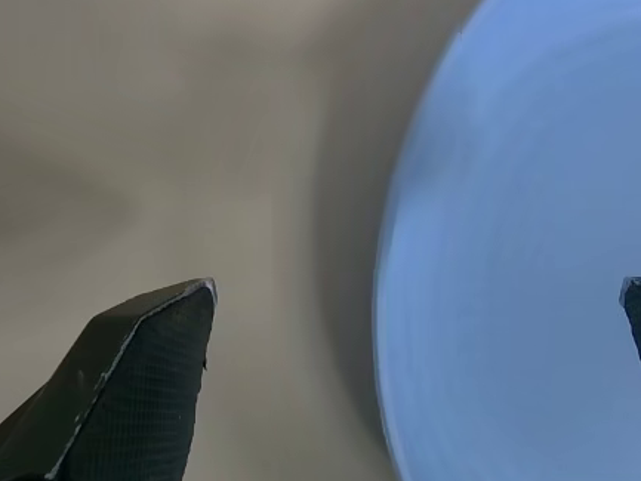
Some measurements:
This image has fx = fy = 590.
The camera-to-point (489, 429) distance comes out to 5.8in.
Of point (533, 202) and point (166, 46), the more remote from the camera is point (533, 202).
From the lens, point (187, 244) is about 4.8in away.
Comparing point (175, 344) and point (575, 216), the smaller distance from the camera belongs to point (175, 344).
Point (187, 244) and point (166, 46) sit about 1.6in from each other.
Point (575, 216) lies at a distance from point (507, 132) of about 1.2in.
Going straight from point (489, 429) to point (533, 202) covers 2.4in.
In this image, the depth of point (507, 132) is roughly 5.6in.
